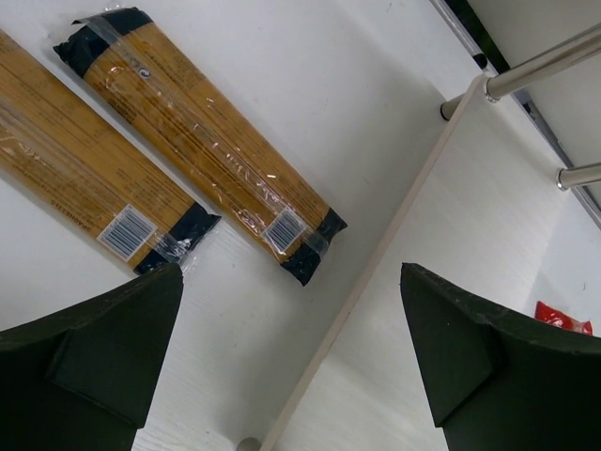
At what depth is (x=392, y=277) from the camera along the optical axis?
0.33m

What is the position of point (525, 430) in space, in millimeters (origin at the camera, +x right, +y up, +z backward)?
(43, -39, -70)

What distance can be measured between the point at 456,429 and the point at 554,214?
0.45 metres

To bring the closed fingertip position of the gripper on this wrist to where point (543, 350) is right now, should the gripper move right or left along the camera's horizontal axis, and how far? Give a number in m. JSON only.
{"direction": "right", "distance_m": 0.047}

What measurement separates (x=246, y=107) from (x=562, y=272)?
0.54 metres

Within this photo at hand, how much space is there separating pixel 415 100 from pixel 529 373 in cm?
44.2

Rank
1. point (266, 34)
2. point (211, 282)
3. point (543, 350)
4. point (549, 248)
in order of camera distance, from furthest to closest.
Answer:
point (549, 248) > point (266, 34) > point (211, 282) > point (543, 350)

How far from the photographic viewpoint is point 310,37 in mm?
392

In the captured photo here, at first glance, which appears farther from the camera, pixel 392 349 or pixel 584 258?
pixel 584 258

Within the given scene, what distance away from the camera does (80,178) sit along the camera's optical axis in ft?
0.86

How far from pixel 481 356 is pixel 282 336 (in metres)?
0.28

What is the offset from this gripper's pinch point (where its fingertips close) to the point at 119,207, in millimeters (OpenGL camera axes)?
(-132, 34, -124)

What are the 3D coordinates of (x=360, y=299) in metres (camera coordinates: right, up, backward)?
(0.049, -0.059, -0.319)

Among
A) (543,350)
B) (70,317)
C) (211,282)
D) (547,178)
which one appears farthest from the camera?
(547,178)

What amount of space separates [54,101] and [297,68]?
8.80 inches

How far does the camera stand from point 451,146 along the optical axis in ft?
1.24

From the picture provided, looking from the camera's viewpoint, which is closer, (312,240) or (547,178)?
(312,240)

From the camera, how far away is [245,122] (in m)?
0.33

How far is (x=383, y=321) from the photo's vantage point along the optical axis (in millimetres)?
327

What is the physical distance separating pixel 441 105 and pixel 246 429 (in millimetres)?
436

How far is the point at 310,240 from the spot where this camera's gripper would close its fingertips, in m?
0.19

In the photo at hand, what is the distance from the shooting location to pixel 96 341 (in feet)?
0.29

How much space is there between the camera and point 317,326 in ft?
1.22

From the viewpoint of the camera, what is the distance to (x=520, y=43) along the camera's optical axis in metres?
0.53

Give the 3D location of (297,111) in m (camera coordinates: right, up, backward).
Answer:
(-0.006, 0.123, -0.378)

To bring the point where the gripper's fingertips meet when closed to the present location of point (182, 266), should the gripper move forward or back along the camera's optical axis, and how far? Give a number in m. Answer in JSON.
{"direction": "forward", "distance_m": 0.148}

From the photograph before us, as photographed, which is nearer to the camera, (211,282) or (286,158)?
(211,282)
